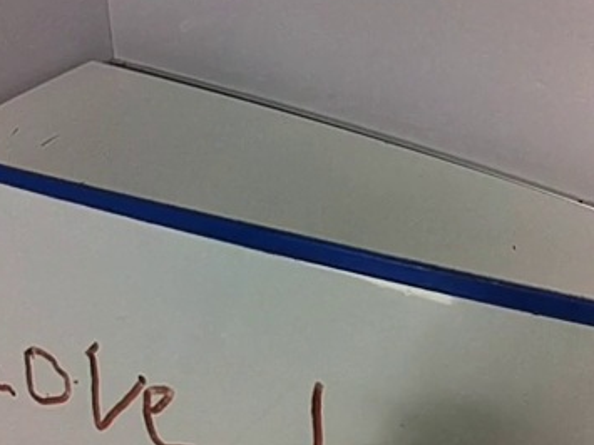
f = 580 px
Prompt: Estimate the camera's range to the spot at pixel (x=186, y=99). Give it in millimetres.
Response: 691 millimetres

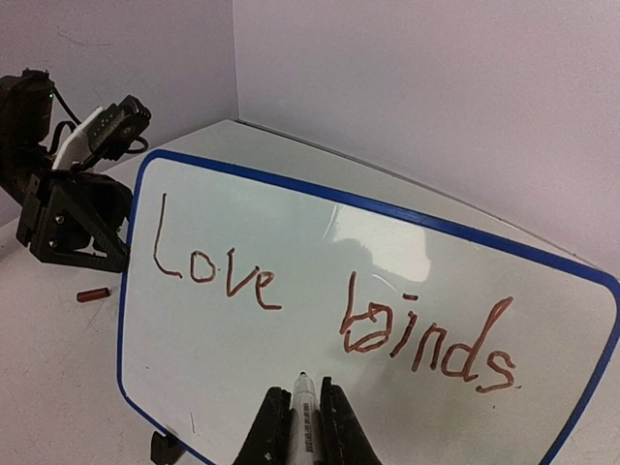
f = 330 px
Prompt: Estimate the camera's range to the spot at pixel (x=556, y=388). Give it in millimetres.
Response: 113 millimetres

